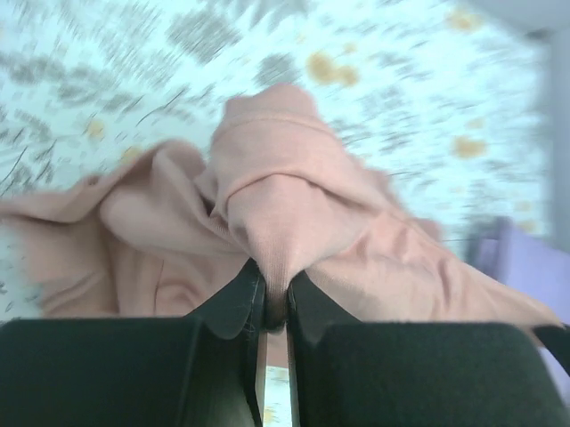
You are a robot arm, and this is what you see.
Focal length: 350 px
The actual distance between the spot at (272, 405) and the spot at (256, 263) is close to 11.3 inches.
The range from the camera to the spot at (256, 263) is 4.8 inches.
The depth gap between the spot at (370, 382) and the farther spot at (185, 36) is 11.9 inches.
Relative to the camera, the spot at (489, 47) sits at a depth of 22.6 inches.
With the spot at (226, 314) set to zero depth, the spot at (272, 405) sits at 10.7 inches.
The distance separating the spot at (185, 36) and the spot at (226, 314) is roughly 13.0 inches.
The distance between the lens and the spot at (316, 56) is 15.9 inches.
